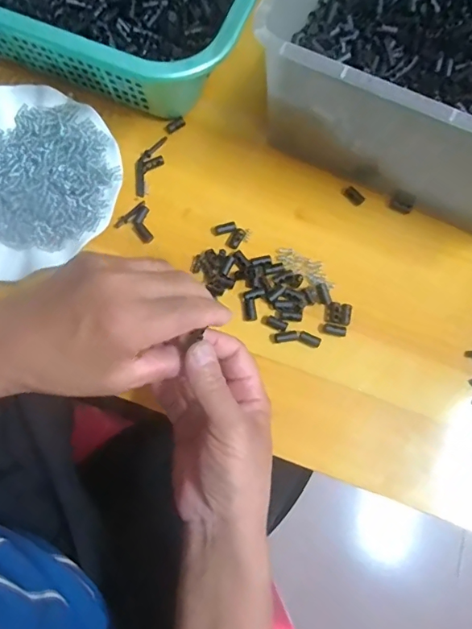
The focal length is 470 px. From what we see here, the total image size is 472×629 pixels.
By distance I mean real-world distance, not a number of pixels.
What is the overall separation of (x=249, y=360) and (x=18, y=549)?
24.9 centimetres

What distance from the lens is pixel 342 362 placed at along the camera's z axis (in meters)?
0.42

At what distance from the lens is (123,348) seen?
10.33 inches

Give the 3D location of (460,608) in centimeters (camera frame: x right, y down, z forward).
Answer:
(61.0, 80.4, 135.5)

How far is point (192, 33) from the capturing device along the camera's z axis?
17.01 inches

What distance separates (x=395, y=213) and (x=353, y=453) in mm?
225

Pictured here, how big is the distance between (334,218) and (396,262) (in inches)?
2.73

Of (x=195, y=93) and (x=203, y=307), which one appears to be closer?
(x=203, y=307)

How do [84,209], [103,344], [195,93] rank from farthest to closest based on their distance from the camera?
1. [195,93]
2. [84,209]
3. [103,344]

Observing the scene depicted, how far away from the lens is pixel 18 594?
0.34m

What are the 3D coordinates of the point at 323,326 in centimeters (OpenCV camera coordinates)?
(7.5, 1.1, 42.1)

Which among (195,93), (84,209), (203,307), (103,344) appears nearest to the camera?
(103,344)

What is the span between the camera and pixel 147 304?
0.27 meters

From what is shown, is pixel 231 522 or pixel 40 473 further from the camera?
pixel 40 473

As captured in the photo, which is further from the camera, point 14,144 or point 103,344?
point 14,144

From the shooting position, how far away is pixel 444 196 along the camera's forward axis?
447 mm

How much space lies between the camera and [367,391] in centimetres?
41.8

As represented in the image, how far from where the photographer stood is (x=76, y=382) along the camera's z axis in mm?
275

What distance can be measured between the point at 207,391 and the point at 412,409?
0.21m

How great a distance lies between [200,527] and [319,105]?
32.6 cm

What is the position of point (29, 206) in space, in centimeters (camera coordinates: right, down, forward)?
(-18.2, -9.5, 40.6)

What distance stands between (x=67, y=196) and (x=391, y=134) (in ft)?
0.93

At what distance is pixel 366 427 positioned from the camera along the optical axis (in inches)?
16.30
